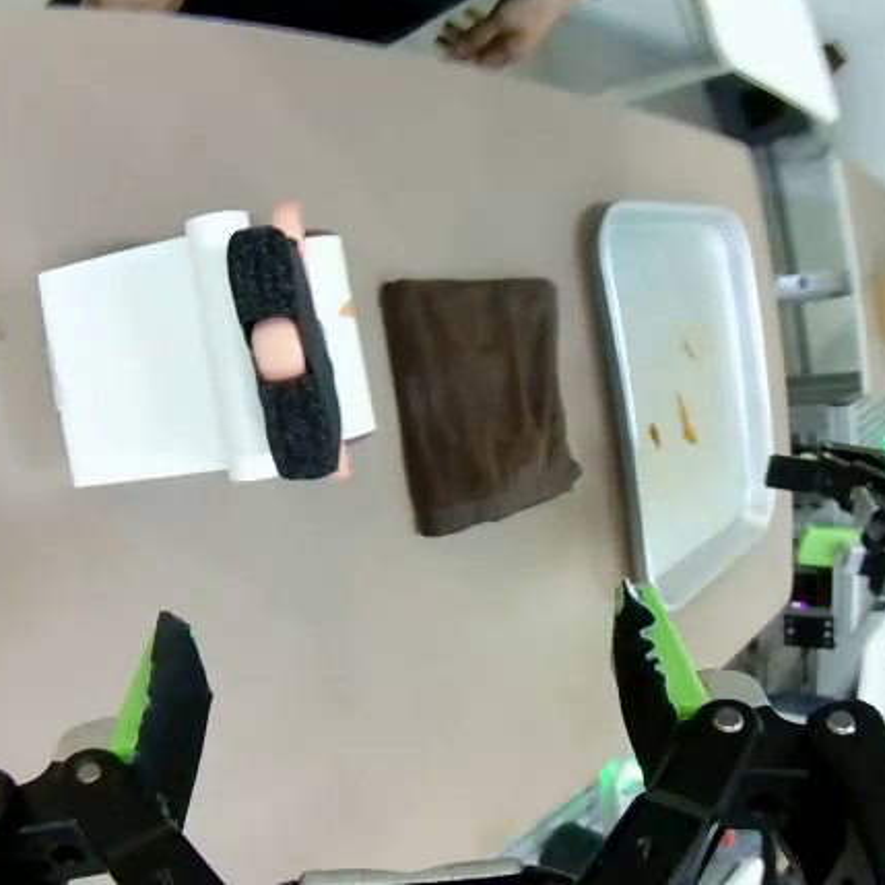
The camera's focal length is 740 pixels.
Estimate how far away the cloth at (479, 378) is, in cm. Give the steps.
True size ~ 16.1 cm
Opposite edges: (465, 282), (500, 519)
Size in the image = sqrt((500 - 465)**2 + (519 - 282)**2) = 240 px
Distance from the camera = focal length * true size / size in the image = 740 * 16.1 / 240 = 49.6 cm
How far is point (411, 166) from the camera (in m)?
0.475
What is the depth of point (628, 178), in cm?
64.4
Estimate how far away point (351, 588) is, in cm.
43.7
